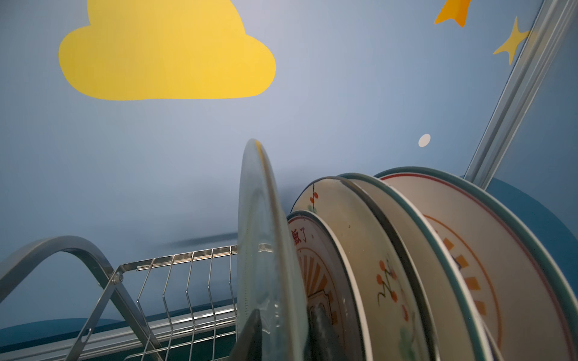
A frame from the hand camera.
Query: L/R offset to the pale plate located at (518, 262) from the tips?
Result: right: 11.0 centimeters
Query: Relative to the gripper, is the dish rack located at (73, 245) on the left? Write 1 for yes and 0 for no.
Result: 1
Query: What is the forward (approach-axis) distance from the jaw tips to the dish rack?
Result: 8.0 centimeters
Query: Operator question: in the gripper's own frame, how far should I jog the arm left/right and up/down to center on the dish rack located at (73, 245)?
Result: left: 18.9 centimeters and down: 2.9 centimeters
